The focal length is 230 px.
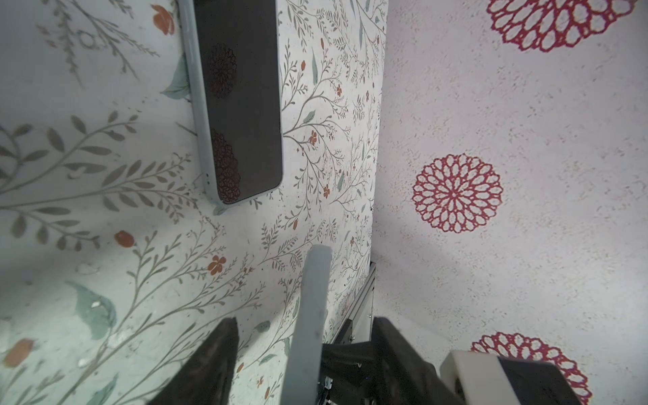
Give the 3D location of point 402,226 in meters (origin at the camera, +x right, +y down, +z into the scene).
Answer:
(0.255, 0.063, 0.592)

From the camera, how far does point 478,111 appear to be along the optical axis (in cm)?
46.6

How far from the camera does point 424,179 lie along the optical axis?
54.3 cm

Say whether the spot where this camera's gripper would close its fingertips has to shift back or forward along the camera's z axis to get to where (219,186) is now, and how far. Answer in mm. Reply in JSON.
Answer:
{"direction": "forward", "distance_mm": 52}

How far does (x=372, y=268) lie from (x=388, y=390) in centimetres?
58.8

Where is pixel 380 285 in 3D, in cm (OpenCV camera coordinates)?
(22.1, 23.1, 66.1)

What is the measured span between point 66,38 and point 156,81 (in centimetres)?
3.3

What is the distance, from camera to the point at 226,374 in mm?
81

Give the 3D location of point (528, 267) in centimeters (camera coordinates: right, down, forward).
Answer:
(46.8, 13.0, 47.4)

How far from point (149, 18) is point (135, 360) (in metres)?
0.17

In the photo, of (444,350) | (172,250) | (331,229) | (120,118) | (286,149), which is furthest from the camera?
(444,350)

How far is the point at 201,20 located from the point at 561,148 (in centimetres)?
60.2

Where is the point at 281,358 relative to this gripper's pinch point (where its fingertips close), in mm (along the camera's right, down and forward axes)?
(-25, 117, 164)

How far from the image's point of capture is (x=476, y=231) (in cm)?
51.0

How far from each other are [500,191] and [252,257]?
1.762 feet

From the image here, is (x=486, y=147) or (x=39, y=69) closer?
(x=39, y=69)

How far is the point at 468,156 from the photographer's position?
19.28 inches

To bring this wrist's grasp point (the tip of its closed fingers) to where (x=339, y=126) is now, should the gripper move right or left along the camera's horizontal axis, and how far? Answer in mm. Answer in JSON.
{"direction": "right", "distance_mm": 49}

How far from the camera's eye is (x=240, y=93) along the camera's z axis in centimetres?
15.2

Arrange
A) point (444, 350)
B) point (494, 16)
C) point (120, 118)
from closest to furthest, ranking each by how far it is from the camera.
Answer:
point (120, 118)
point (494, 16)
point (444, 350)

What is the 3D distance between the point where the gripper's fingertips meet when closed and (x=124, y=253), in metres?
0.10

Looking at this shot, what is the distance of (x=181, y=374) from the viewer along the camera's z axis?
0.213 ft

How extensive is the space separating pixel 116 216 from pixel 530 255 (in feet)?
2.20

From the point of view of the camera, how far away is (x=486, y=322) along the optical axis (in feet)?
1.76

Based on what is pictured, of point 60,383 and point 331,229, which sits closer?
point 60,383

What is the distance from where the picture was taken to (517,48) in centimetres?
41.9

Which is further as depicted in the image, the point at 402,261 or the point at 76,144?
the point at 402,261
